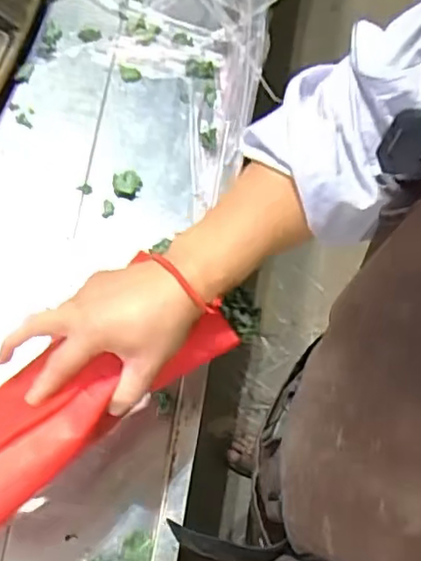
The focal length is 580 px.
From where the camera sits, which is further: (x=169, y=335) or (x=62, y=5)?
(x=62, y=5)

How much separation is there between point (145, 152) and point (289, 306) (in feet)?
2.533

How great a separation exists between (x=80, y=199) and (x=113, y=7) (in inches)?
9.95

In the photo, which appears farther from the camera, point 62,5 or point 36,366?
point 62,5

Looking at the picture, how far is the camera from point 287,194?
430mm

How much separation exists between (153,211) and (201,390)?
8.89 inches

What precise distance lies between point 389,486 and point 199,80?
0.604 metres

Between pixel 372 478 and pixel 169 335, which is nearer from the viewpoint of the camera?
pixel 372 478

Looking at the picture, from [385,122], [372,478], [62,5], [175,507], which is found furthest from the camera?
[62,5]

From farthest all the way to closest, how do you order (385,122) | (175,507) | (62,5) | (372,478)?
(62,5)
(175,507)
(385,122)
(372,478)

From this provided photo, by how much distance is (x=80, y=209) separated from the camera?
69.4cm

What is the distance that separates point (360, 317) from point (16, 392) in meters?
0.271

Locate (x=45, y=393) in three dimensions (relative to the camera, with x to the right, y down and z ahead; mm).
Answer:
(-126, 86, 425)

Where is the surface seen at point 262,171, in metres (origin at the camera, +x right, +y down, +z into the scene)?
(0.034, -0.071, 0.441)

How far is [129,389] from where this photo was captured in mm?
423

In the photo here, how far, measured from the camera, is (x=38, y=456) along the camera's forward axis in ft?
1.373

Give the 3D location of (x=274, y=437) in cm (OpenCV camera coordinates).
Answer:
(4.9, 12.3, 44.6)

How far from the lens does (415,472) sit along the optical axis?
0.254 m

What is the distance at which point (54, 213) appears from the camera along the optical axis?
68.9 centimetres

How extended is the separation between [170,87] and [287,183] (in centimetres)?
38.5

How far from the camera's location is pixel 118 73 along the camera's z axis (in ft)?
2.457

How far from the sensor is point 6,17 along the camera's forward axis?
28.53 inches

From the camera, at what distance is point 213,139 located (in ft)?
2.390
